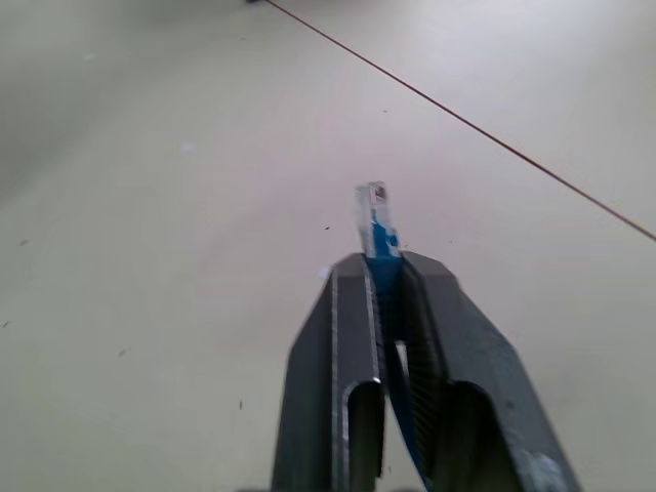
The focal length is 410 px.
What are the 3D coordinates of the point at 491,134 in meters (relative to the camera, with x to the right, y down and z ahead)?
(0.082, -0.054, 0.195)

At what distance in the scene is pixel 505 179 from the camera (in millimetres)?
181

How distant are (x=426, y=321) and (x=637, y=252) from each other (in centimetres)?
14.3

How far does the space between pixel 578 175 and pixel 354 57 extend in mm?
132

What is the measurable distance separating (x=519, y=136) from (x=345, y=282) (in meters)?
0.158

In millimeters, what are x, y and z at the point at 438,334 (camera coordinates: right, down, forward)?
(19, 15, 66)

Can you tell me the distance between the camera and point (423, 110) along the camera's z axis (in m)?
0.206

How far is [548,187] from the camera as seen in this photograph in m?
0.179

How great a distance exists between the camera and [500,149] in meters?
0.190

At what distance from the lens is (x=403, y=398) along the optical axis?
75 mm

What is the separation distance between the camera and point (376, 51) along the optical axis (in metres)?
0.230

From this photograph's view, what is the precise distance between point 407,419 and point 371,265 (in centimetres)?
3.1

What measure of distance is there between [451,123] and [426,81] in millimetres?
32

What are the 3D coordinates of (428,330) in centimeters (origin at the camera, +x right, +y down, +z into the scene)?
(1.8, 1.4, 6.7)

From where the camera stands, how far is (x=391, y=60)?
225 mm

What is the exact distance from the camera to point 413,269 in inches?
3.21

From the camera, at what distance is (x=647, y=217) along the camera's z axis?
0.169m
